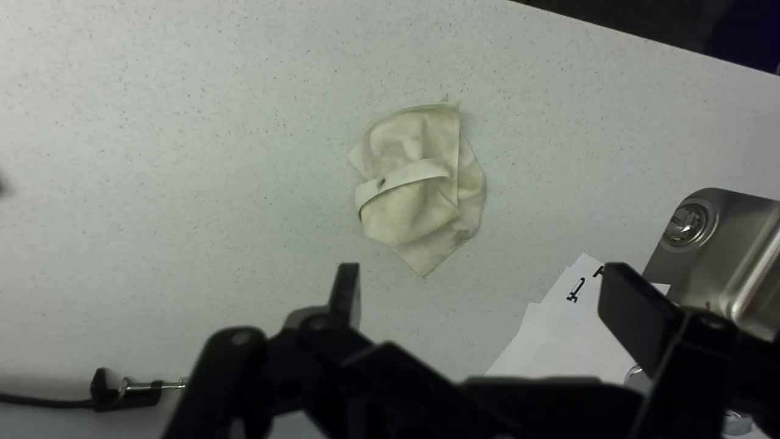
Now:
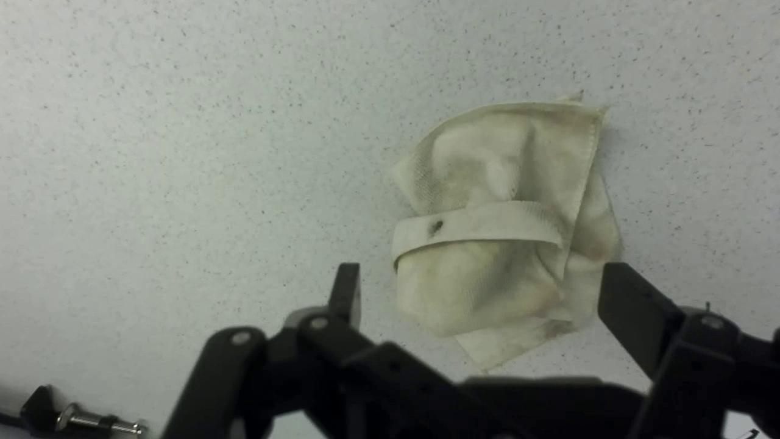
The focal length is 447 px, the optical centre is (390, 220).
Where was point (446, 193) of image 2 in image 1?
[382, 164]
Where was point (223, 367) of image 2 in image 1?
on the gripper
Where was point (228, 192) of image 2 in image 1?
[240, 188]
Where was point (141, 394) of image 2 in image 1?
[182, 356]
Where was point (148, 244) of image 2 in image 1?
[183, 236]
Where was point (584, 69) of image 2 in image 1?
[446, 83]
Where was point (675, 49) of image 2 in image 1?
[489, 66]
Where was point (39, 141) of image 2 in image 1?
[97, 175]
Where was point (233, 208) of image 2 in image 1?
[244, 198]
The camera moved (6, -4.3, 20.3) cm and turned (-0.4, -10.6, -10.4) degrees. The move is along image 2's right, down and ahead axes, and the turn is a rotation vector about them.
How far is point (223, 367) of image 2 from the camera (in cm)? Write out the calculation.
In image 1: it moves with the camera, so can't triangulate
Depth ≈ 9.8 cm
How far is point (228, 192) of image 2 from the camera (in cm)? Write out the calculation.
In image 1: (240, 188)
Lens distortion: small
Without the rotation = (240, 188) rotated by (0.4, 10.6, 10.4) degrees = (335, 168)
Parallax in x = 335 - 228 = 107 px
Pixels from centre = 335 - 390 = -55 px
Depth = (focal length × move right - pixels from centre × move ahead) / parallax = (447 × 6 - (-55) × 20.3) / 107 = (2682 - (-1116.5)) / 107 = 3798.5 / 107 = 35.5 cm
